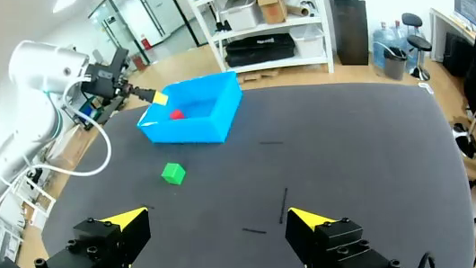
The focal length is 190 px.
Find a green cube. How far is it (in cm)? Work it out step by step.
Position in the image: (173, 174)
Edges: (163, 168), (184, 178)
Span in pixels = sqrt((184 - 163)**2 + (178 - 168)**2) = 23 px
Actual span ~ 4.6 cm
Depth = focal length * actual span / span in pixels = 190 * 4.6 / 23 = 38.0 cm
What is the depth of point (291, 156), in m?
0.310
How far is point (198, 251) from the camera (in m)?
0.259
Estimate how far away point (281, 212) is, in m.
0.254
